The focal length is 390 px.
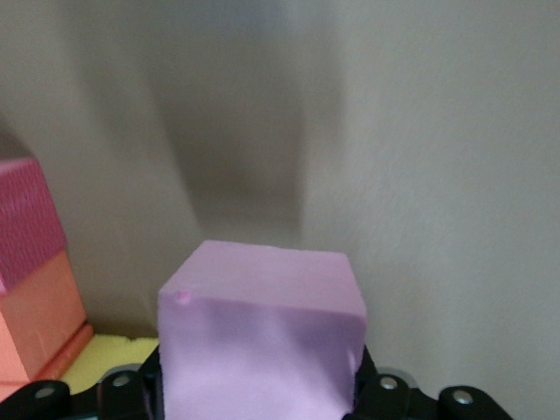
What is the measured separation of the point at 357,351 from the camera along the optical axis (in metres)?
0.12

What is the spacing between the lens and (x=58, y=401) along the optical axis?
4.15 inches

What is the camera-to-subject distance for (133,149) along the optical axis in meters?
0.24

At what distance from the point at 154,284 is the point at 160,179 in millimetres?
80

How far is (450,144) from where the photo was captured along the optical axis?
0.22 meters

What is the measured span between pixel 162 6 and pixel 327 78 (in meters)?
0.10

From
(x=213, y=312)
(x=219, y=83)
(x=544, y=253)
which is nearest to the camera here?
(x=213, y=312)

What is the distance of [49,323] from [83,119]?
134 mm

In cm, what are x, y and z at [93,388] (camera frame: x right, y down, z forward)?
(-5.7, 5.4, 11.8)

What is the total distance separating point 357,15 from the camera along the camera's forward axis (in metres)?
0.20

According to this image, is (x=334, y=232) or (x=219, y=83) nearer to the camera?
(x=219, y=83)

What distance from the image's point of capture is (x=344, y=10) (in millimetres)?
199

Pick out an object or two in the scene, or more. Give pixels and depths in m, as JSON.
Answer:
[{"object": "pale pink foam cube", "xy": [259, 349], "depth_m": 0.114}]

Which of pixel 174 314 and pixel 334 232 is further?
pixel 334 232

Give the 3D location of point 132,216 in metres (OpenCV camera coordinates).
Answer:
(-0.097, 0.005, 0.255)

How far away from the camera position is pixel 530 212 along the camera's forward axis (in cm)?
23.2

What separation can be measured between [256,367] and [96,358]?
210 millimetres

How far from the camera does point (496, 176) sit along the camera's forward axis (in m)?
0.23
